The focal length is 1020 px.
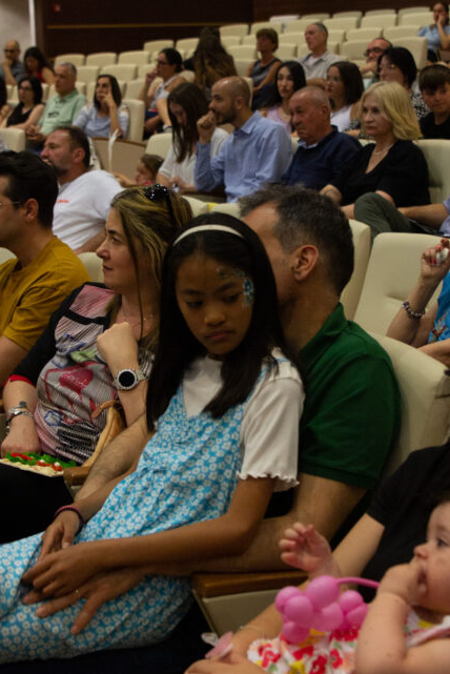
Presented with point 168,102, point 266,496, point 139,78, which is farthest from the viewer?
point 139,78

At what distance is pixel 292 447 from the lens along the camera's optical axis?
5.42 feet

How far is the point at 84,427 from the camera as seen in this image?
236 centimetres

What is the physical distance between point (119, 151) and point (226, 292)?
505cm

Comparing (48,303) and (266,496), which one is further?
(48,303)

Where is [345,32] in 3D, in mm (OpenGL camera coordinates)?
(1271, 3220, -10748)

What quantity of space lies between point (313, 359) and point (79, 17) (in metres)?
13.2

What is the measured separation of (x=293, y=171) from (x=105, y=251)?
2.69m

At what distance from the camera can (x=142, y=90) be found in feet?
29.9

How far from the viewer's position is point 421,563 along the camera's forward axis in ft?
4.35

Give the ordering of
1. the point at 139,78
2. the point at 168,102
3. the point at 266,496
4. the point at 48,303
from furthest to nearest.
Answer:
the point at 139,78 → the point at 168,102 → the point at 48,303 → the point at 266,496

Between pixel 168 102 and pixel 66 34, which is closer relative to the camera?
pixel 168 102

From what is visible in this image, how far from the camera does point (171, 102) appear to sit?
5434 millimetres

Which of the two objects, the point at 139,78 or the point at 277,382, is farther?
the point at 139,78

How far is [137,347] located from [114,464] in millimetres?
375

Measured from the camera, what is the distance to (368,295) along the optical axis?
2780mm

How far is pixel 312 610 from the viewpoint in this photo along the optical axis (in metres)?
1.36

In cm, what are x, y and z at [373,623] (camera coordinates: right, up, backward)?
(18, -35, -126)

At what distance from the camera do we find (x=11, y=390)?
2.52 metres

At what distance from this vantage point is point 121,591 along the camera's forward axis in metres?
1.66

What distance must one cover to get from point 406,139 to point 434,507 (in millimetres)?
2937

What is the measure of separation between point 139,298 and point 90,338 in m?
0.18

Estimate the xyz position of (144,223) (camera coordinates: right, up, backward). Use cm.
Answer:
(-18, 26, -229)
